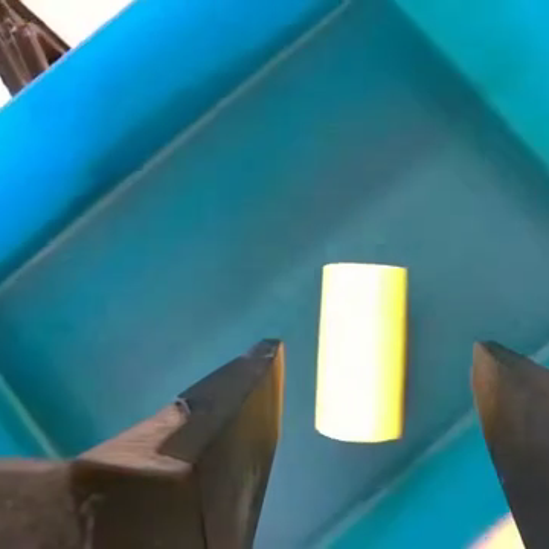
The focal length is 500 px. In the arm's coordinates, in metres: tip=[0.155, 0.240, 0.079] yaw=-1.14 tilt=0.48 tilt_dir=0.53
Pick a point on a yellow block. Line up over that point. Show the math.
Yellow block: pixel (362, 351)
Going straight down, the gripper lands at: (380, 356)
Error right in the image ≈ -0.007 m
Error up in the image ≈ 0.002 m
Image right, in the arm's axes = (cos(yaw), sin(yaw)) = (cos(-1.14), sin(-1.14)) = (0.418, -0.909)
Image up, in the arm's axes = (-sin(yaw), cos(yaw)) = (0.909, 0.418)
Move = error right × image right + error up × image up = -0.007 × (0.418, -0.909) + 0.002 × (0.909, 0.418) = (-0.001, 0.007) m
Goal = tip + move = (0.155, 0.240) + (-0.001, 0.007) = (0.154, 0.247) m
Distance to move = √((-0.001)² + 0.007²) = 0.007 m
Lined up already (within 0.02 m)? 0.007 < 0.02, so yes
